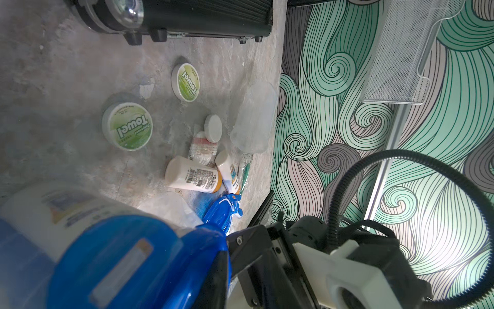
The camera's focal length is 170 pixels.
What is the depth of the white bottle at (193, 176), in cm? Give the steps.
True size ≈ 3.8 cm
Edges: (189, 189), (198, 163)
Apparent size = √((198 - 189)² + (189 - 163)²) = 28 px
Depth = focal length · true size / apparent size = 170 · 3.8 / 28 = 23.1 cm
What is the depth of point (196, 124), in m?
0.27
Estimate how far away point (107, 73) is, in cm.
15.5
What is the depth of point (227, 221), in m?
0.37
